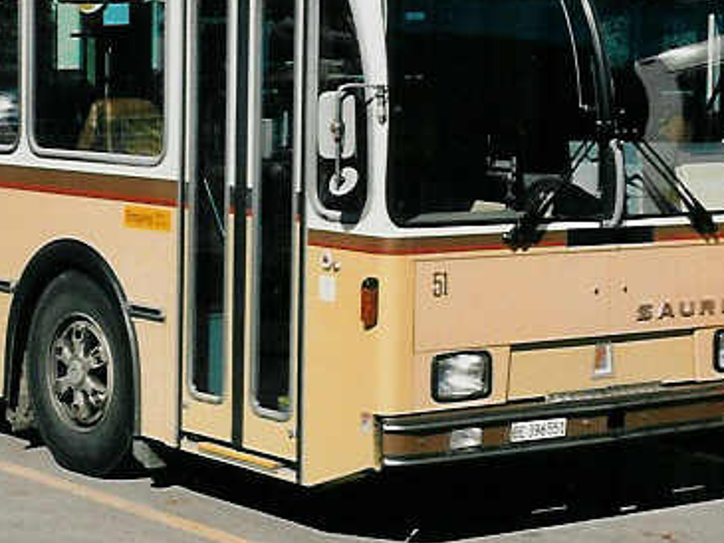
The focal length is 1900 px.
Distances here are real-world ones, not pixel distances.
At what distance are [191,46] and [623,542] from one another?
2.99 m

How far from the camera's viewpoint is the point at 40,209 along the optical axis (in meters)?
9.93

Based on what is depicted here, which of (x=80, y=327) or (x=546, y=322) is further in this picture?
(x=80, y=327)

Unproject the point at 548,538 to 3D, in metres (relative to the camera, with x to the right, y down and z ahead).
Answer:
(0.83, 1.18, 8.59)

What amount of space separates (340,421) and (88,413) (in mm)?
2166

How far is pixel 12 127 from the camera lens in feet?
33.5

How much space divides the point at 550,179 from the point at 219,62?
1.65m

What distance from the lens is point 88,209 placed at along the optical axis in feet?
31.4

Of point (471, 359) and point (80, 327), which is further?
point (80, 327)

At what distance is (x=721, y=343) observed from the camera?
8.88 m

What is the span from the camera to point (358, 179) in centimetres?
774

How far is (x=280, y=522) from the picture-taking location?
345 inches

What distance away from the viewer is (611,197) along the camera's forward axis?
27.7 feet

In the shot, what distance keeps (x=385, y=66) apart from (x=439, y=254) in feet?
2.63

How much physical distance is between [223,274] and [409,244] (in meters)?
1.27

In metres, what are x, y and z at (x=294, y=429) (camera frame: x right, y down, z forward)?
(-0.29, 0.68, 8.24)

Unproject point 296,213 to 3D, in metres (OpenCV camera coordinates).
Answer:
(-0.28, -0.25, 8.14)

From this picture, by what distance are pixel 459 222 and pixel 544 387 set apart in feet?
2.77

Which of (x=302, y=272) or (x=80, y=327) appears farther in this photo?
(x=80, y=327)

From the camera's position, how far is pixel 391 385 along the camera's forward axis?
774 cm

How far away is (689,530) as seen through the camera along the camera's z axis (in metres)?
8.85
